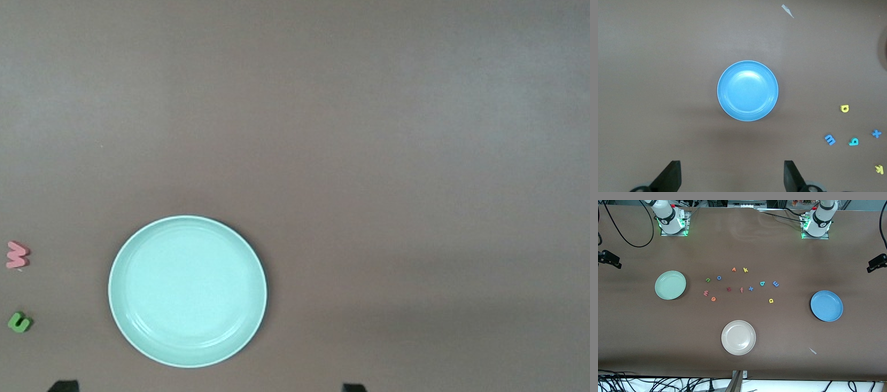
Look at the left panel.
width of the green plate at (186, 290): 7.9 inches
the green plate at (186, 290) range from camera: 22.7 inches
